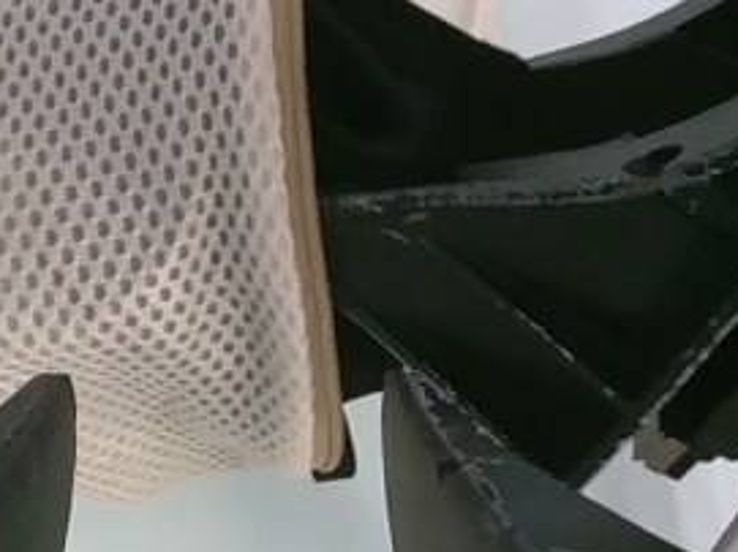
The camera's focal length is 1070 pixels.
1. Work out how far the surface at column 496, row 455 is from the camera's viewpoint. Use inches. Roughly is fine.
Close to 4 inches.
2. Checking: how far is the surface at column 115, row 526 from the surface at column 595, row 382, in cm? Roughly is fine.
Close to 18 centimeters.
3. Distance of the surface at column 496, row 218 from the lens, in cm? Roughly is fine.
I'd say 19 centimeters.
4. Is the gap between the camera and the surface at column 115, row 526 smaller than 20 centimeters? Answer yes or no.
No.
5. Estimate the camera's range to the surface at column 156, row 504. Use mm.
Estimated at 339 millimeters.
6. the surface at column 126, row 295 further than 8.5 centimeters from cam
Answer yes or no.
Yes.
